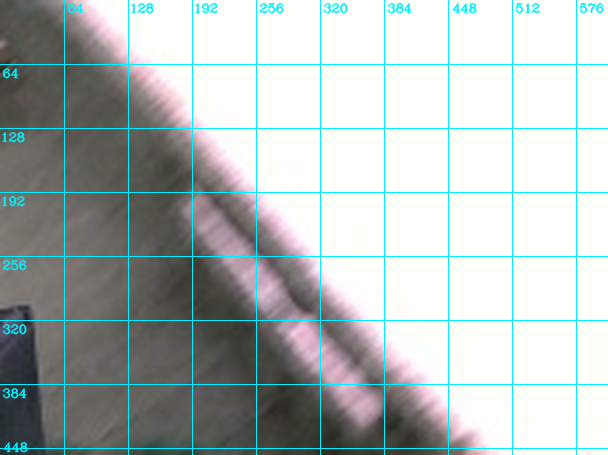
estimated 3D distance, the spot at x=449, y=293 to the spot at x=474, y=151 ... 6.9 cm.
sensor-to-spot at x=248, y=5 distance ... 36.5 cm.
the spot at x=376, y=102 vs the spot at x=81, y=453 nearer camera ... The spot at x=81, y=453.
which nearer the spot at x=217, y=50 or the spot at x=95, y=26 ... The spot at x=95, y=26.
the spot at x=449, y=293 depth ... 28.9 cm.
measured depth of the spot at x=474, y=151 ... 32.5 cm.
